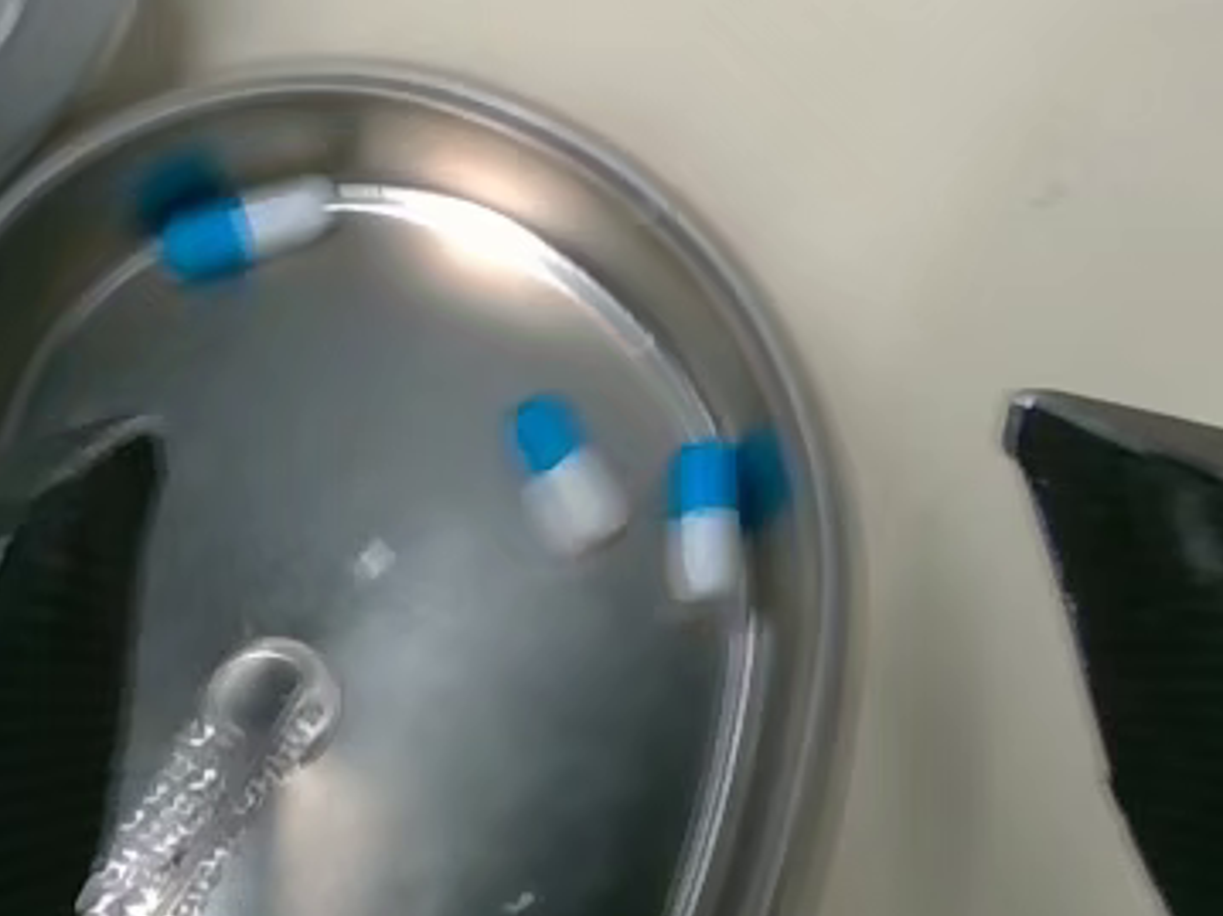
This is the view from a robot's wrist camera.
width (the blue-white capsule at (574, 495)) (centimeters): 1.0
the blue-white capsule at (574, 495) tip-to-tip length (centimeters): 2.0
